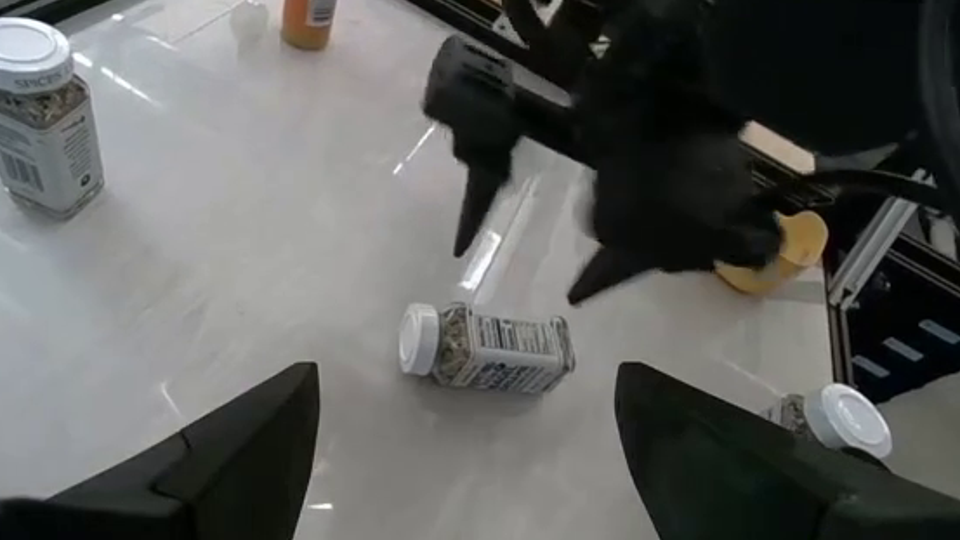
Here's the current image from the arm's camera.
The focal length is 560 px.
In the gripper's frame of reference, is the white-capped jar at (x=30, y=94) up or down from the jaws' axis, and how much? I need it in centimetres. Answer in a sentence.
In the tool frame, the vertical correction needed to align with the white-capped jar at (x=30, y=94) is 5.4 centimetres up.
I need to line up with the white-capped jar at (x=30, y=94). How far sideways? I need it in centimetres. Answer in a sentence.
I need to move sideways to line up with the white-capped jar at (x=30, y=94), and the move is 21.1 centimetres left.
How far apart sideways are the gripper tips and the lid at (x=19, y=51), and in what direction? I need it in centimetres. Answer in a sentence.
The side-to-side move that centers the gripper on the lid at (x=19, y=51) is 21.2 centimetres left.
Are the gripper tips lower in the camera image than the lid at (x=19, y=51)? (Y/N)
Y.
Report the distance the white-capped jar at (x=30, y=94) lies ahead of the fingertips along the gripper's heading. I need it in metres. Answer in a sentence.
Along the tool axis, the white-capped jar at (x=30, y=94) sits beyond the tool tip by 0.204 metres.
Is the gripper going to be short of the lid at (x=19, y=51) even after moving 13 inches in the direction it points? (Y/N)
N
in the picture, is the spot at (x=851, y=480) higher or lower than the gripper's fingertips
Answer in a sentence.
The spot at (x=851, y=480) is lower in the picture.
